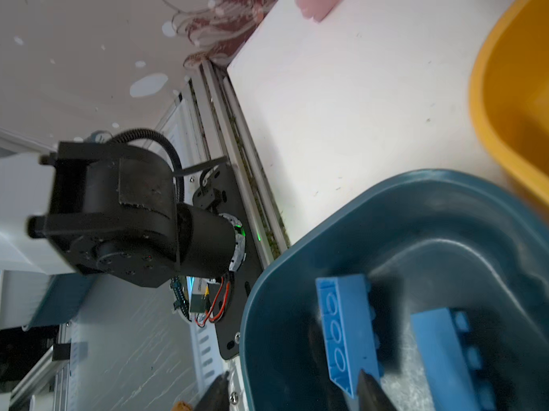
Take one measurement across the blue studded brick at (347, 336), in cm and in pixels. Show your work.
Physical size ≈ 3.1 cm
Edges: (324, 340), (373, 333)
Size in the image = √((373 - 324)² + (340 - 333)²) = 49 px
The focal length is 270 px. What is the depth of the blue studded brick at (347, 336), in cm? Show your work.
Depth = focal length × physical size / size in the image = 270 × 3.1 / 49 = 17.1 cm
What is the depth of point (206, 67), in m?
0.420
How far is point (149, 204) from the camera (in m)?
0.180
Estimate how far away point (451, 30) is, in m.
0.195
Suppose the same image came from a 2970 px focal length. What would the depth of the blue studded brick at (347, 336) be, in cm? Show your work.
Depth = focal length × physical size / size in the image = 2970 × 3.1 / 49 = 187.9 cm
